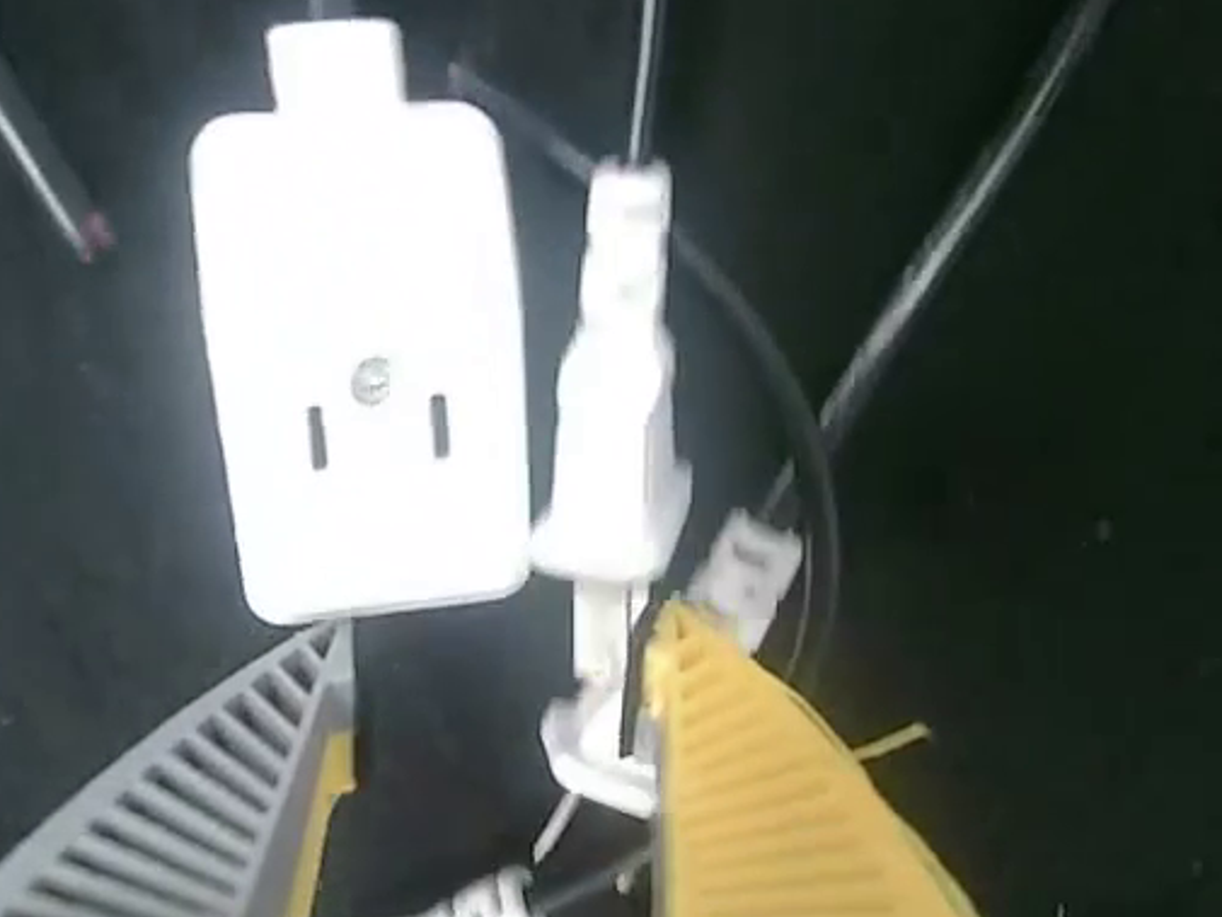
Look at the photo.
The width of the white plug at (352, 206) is 2.9cm.
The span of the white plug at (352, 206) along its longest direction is 5.7cm.
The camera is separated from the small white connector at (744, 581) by 12.8cm.
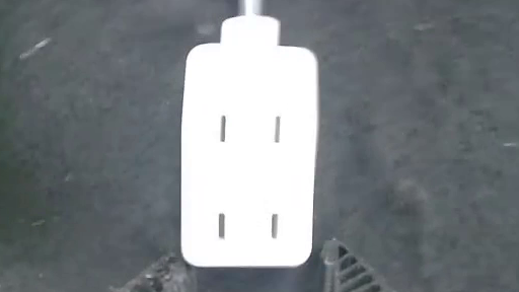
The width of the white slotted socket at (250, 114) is 3.1cm.
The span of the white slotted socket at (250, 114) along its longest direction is 6.0cm.
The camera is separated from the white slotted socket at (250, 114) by 10.4cm.
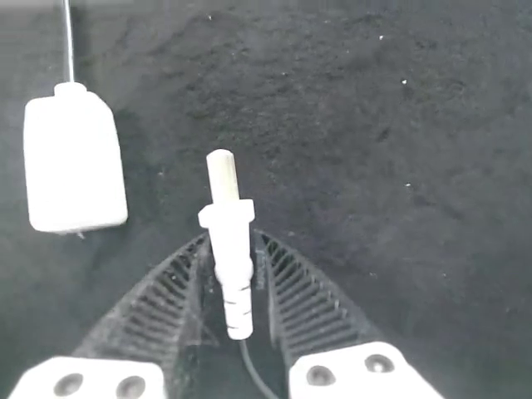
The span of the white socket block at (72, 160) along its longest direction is 5.5cm.
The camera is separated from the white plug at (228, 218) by 11.8cm.
